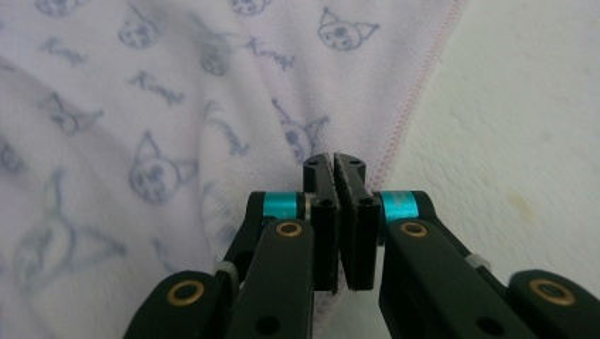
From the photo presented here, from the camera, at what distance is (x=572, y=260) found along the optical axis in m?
0.103

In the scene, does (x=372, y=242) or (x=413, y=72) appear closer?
(x=372, y=242)

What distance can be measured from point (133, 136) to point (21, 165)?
38 millimetres

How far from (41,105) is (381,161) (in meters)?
0.135

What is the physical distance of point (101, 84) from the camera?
128 millimetres

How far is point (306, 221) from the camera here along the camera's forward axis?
79 mm

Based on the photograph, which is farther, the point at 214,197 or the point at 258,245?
the point at 214,197

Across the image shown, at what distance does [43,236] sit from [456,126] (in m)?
0.153

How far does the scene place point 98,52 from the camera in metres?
0.137

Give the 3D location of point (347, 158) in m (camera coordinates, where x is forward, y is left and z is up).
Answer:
(0.096, -0.015, 0.004)

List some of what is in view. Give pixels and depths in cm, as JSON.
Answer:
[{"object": "towel", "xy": [142, 106], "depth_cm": 12.1}]

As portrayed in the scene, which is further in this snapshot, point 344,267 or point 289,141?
point 289,141

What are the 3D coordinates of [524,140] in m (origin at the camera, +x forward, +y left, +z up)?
(0.121, -0.089, 0.012)

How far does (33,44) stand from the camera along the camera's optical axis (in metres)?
0.142

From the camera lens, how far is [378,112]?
12.8cm

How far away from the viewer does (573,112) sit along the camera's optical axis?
125mm

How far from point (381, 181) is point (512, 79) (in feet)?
0.272

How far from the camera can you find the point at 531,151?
0.119 m
